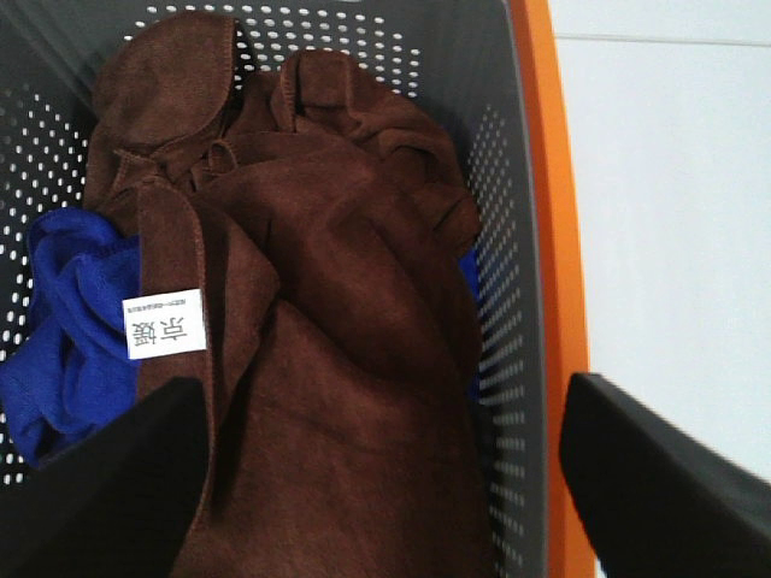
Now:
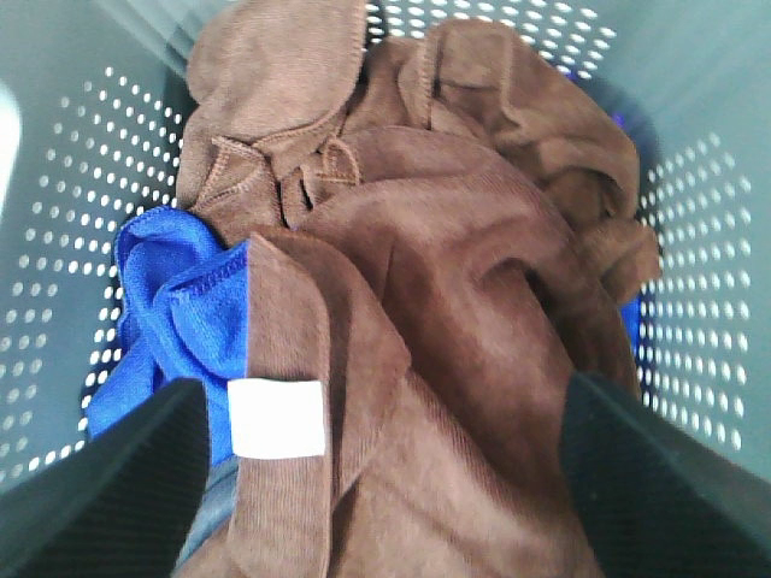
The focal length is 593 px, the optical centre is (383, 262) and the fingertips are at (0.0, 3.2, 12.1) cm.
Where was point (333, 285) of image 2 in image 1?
[212, 227]
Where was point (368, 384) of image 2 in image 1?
[243, 297]
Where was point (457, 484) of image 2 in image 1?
[326, 380]
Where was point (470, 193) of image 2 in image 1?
[323, 164]
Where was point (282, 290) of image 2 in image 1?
[166, 221]
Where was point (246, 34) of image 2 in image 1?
[139, 57]
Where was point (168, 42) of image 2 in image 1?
[76, 75]
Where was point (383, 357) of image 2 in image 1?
[255, 275]
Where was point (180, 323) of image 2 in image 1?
[83, 284]
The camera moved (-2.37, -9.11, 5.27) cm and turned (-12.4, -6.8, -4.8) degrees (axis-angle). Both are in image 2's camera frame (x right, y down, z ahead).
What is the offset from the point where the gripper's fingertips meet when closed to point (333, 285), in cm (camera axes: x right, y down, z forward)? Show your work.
In image 1: (212, 227)
Lens distortion: small
Corrected for the turn = (212, 227) rotated by (12.4, 6.8, 4.8) degrees = (290, 86)
Shift in y = 86 - 285 = -199 px
Pixels from centre = 86 - 262 = -176 px
Depth = (focal length × move down - pixels from centre × move ahead) / shift = (593 × (-9.11) - (-176) × 5.27) / (-199) = (-5402.23 - (-927.52)) / (-199) = -4474.71 / (-199) = 22.5 cm
Right of the camera = (x - centre x) × depth / focal length = (333 - 383) × 22.5 / 593 = -1.9 cm
Down from the camera = (y - centre y) × depth / focal length = (285 - 262) × 22.5 / 593 = 0.9 cm
Offset = (right, down, depth) - fingertips = (-1.9, 0.9, 22.5) - (0.0, 3.2, 12.1) = (-1.9, -2.3, 10.4) cm
Between the fingers? no
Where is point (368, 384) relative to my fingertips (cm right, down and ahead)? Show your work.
In image 1: (243, 297)
Lens distortion: small
Corrected for the turn = (243, 297) rotated by (12.4, 6.8, 4.8) degrees = (317, 160)
Shift in y = 160 - 384 = -224 px
Pixels from centre = 160 - 262 = -102 px
Depth = (focal length × move down - pixels from centre × move ahead) / shift = (593 × (-9.11) - (-102) × 5.27) / (-224) = (-5402.23 - (-537.54)) / (-224) = -4864.69 / (-224) = 21.7 cm
Right of the camera = (x - centre x) × depth / focal length = (368 - 383) × 21.7 / 593 = -0.5 cm
Down from the camera = (y - centre y) × depth / focal length = (384 - 262) × 21.7 / 593 = 4.5 cm
Offset = (right, down, depth) - fingertips = (-0.5, 4.5, 21.7) - (0.0, 3.2, 12.1) = (-0.5, 1.3, 9.6) cm
Between the fingers? no
